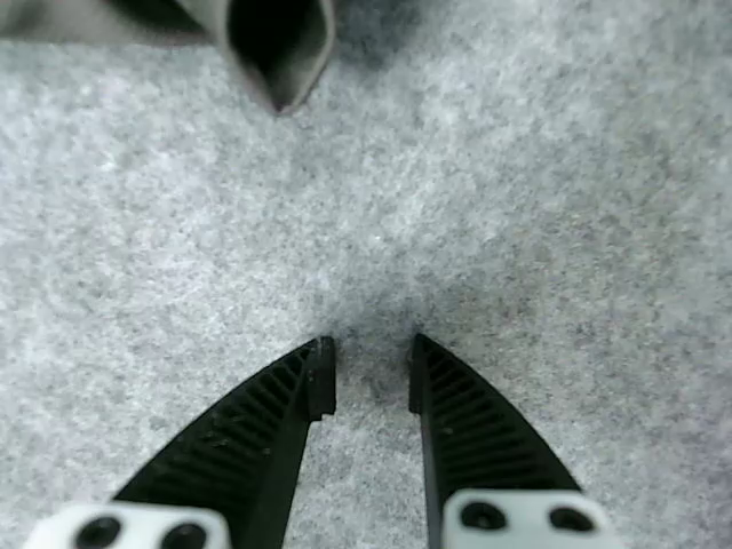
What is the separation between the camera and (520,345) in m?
0.12

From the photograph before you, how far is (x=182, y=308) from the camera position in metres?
0.12

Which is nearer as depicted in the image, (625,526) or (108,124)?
(108,124)

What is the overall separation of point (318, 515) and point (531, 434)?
0.07 m

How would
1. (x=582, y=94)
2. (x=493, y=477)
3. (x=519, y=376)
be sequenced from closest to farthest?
(x=493, y=477), (x=582, y=94), (x=519, y=376)

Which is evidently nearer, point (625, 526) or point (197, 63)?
point (197, 63)

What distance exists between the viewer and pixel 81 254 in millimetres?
115

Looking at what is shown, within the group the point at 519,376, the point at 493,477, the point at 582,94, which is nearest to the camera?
the point at 493,477

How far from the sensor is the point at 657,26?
3.85 inches

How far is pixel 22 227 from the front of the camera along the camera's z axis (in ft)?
0.37

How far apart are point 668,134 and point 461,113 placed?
42 mm

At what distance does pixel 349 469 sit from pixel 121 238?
0.263 ft

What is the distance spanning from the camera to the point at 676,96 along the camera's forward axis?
102 mm

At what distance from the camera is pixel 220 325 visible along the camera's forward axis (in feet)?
0.40

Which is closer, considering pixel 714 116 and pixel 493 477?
pixel 493 477

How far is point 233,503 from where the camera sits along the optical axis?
79 mm

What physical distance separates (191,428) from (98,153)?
0.06m

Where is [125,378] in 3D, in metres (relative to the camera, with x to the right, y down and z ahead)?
(-0.055, 0.027, 0.126)

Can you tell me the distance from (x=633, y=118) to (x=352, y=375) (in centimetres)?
8.2

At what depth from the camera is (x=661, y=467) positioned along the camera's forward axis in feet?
0.44

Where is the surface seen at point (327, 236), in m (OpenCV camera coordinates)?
(-0.005, -0.007, 0.113)

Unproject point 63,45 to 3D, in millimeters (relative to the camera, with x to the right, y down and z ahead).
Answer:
(-55, -43, 100)

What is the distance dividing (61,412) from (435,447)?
0.10m
